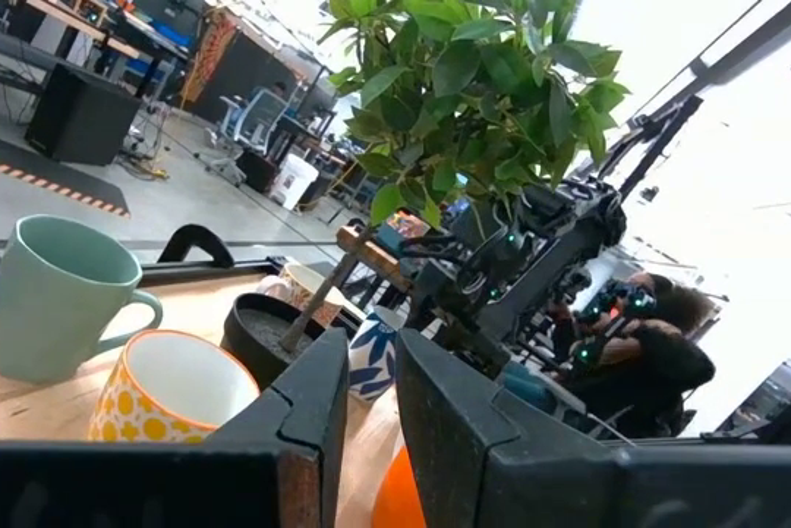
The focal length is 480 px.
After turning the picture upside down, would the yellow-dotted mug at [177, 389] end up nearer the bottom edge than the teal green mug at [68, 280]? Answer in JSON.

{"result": "no"}

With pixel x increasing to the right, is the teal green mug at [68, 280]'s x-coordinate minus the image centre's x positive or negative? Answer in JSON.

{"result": "negative"}

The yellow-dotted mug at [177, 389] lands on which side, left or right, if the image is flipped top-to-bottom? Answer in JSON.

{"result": "left"}

